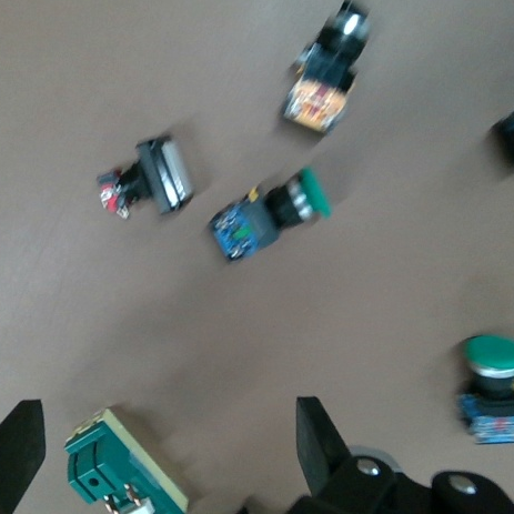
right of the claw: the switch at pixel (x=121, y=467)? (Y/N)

N

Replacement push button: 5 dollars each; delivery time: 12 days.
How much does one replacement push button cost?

One replacement push button costs 5 dollars.

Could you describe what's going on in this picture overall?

Several small electrical-looking parts, some with green or black caps, lie scattered on a plain grey-brown surface seen from above. A teal and cream component with metal prongs sits near the bottom left. Black gripper parts reach in from the bottom edge.

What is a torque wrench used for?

It is used to tighten a bolt or nut to a specific torque.

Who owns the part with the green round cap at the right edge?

Can't tell from the photo.

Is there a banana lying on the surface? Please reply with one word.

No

